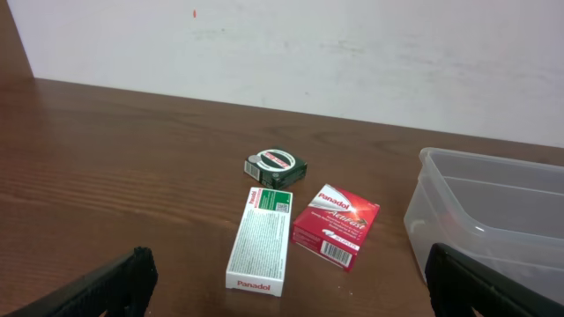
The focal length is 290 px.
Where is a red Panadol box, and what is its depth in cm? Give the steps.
Pixel: (333, 223)
Edges: (304, 210), (364, 239)
Size in pixels = √((364 − 304)² + (239 − 210)²) = 67 px
Real size ≈ 6.9 cm
Distance = focal length × real size ÷ size in pixels = 290 × 6.9 ÷ 67 = 29.9 cm
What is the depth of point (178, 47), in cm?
55.1
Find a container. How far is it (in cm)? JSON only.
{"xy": [486, 208], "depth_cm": 35.3}
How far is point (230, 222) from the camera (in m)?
0.32
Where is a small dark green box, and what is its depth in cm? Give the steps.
Pixel: (275, 167)
Edges: (251, 155), (296, 180)
Size in pixels = √((296 − 251)² + (180 − 155)²) = 51 px
Real size ≈ 7.2 cm
Distance = focal length × real size ÷ size in pixels = 290 × 7.2 ÷ 51 = 40.9 cm
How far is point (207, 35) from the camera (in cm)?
53.5
